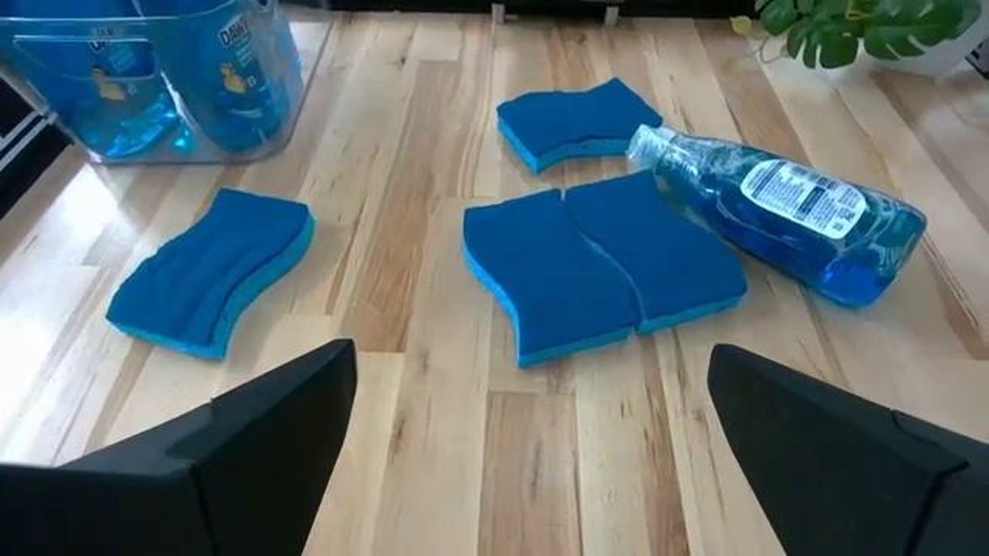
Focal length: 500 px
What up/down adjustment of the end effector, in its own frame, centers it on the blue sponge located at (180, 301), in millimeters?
It's 44 mm down.
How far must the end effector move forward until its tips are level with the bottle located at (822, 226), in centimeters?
The bottle located at (822, 226): 16 cm.
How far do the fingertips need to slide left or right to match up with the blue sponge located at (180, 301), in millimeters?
Close to 180 mm to the left.
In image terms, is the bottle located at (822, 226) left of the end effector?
No
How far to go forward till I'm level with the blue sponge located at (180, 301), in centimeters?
Roughly 15 cm ahead of the tips.
